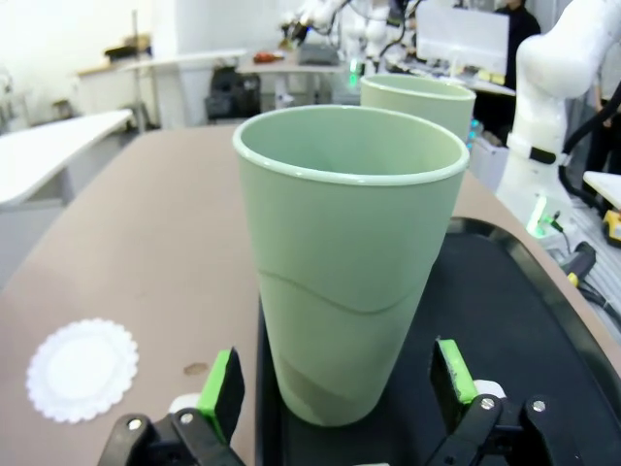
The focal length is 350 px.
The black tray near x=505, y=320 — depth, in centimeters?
25.6 cm
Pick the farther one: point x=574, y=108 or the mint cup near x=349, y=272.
point x=574, y=108
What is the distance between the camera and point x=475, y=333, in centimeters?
24.7 cm
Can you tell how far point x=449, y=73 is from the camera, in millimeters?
1839 mm
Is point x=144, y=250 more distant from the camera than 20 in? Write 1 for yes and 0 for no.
0
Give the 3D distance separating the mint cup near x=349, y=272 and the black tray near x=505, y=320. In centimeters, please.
21.6 cm
